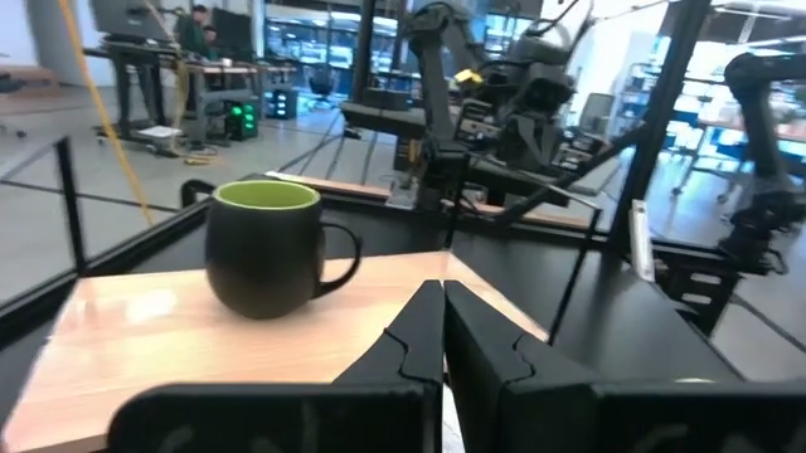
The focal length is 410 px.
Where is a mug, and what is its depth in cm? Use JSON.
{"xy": [265, 243], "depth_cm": 31.9}
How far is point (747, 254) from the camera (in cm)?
74.5
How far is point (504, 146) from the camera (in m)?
0.500
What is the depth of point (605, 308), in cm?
54.6
